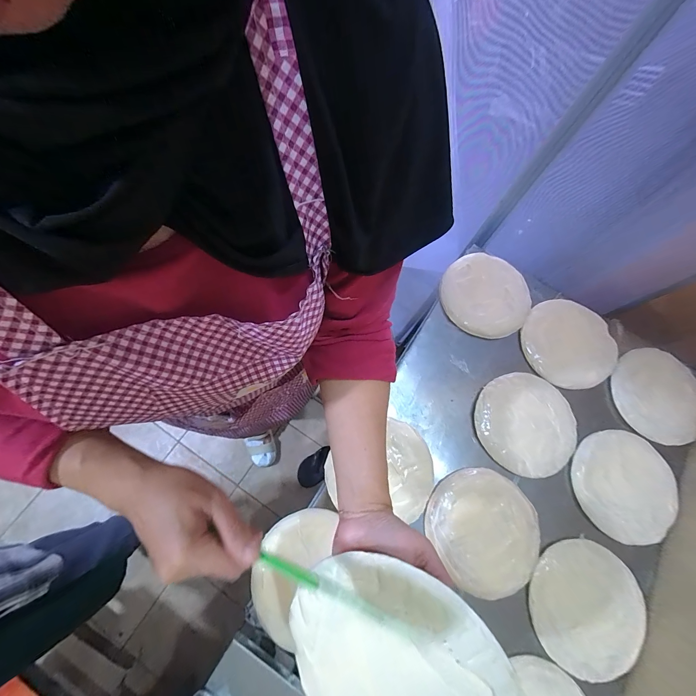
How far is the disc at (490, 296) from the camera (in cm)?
70.4
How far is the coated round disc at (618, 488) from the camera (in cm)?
58.6
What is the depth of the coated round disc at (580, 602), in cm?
53.4
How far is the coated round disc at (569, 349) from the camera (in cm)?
66.9
